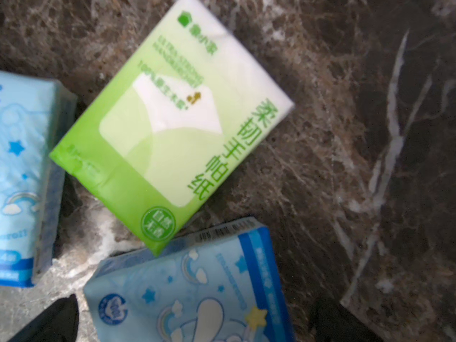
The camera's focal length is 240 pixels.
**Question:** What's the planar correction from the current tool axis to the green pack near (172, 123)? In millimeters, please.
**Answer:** To line the gripper up with the green pack near (172, 123) in its own frame, it should move 7 mm to the left and 64 mm up.

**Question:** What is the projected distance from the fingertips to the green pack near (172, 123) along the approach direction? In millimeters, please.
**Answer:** In the pointing direction, the distance still to close between the jaws and the green pack near (172, 123) is 17 mm.

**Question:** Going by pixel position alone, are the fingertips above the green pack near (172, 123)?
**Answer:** No.

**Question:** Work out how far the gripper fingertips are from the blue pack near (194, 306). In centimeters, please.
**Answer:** Distance from the claw tips to the blue pack near (194, 306) is estimated at 0.5 cm.

